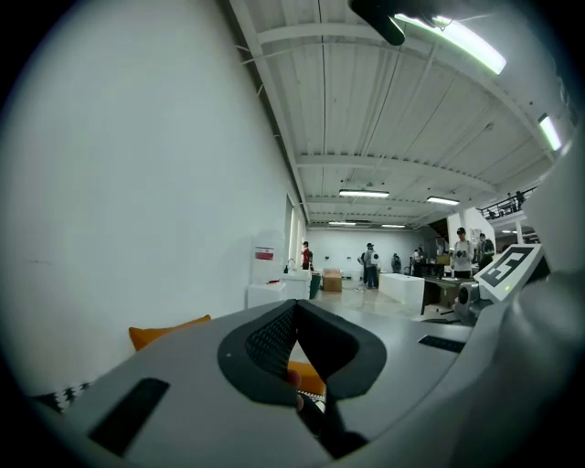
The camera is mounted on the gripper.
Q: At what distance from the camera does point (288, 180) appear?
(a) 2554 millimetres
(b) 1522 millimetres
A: (a) 2554 millimetres
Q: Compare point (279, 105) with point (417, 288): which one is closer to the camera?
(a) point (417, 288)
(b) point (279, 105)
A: (b) point (279, 105)
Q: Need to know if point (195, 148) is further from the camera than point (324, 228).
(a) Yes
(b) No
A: (b) No
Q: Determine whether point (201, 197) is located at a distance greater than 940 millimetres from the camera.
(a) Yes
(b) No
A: (b) No
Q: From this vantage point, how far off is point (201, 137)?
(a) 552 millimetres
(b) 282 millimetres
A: (a) 552 millimetres
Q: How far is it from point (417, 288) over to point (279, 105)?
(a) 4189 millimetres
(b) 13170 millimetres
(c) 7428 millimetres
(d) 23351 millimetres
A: (a) 4189 millimetres
